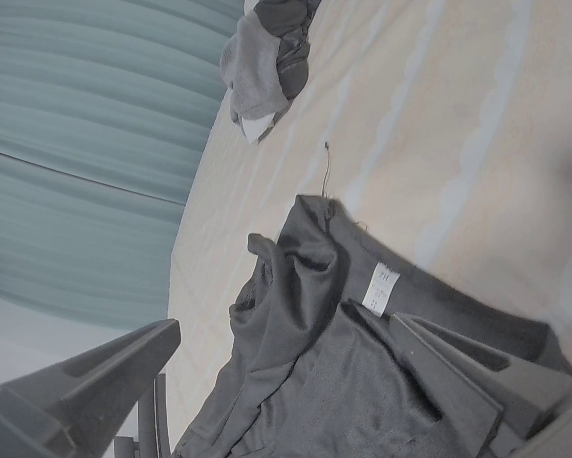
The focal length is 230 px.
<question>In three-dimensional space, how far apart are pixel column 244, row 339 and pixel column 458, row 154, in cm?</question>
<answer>around 24.7 centimeters</answer>
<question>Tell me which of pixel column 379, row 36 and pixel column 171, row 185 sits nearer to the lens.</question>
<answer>pixel column 379, row 36</answer>
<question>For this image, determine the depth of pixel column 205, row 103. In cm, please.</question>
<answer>around 130.9 centimeters</answer>
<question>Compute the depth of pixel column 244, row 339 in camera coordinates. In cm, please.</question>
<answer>around 23.4 centimeters</answer>
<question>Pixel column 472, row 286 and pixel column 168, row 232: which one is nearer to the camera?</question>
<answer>pixel column 472, row 286</answer>
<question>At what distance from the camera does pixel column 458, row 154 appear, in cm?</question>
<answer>around 11.1 centimeters</answer>
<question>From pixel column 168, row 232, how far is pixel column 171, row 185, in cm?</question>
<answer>around 39.7 centimeters</answer>
